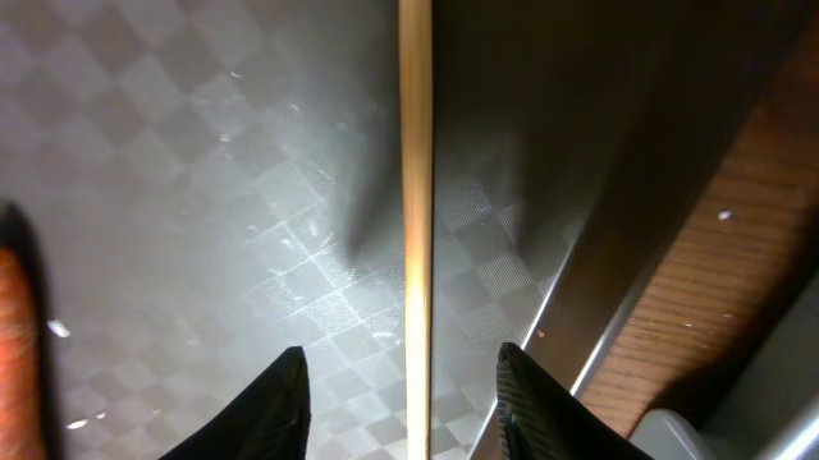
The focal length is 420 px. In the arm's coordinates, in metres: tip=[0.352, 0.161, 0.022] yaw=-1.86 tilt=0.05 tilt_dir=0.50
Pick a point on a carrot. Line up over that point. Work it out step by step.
Carrot: pixel (21, 440)
Where the gripper would land: (409, 312)
Offset right in the picture ~ -0.126 m
Offset up in the picture ~ -0.049 m
Picture right, in the arm's axes = (cos(yaw), sin(yaw)) = (cos(-1.86), sin(-1.86)) = (-0.285, -0.958)
Picture up, in the arm's axes = (-sin(yaw), cos(yaw)) = (0.958, -0.285)
Move = offset right * picture right + offset up * picture up = -0.126 * (-0.285, -0.958) + (-0.049) * (0.958, -0.285) = (-0.011, 0.135) m
Target = tip + move = (0.352, 0.161) + (-0.011, 0.135) = (0.341, 0.296) m
Length of the move = sqrt((-0.011)**2 + 0.135**2) = 0.135 m
Lined up before moving (within 0.02 m)? 0.135 >= 0.02, so no
